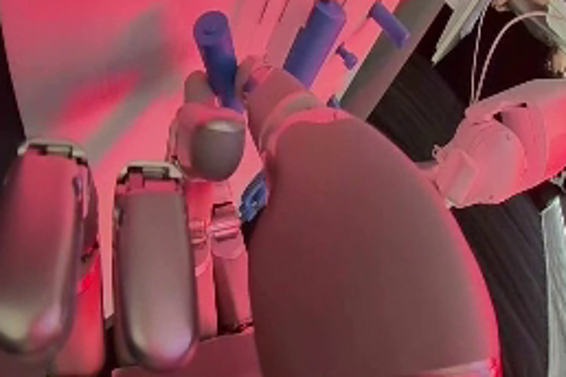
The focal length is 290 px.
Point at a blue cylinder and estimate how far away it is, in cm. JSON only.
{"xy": [314, 40], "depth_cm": 16.5}
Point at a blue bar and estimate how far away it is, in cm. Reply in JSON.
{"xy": [380, 16], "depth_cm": 24.7}
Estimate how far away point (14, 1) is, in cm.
6.4
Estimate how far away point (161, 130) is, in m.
0.162
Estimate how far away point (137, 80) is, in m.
0.123
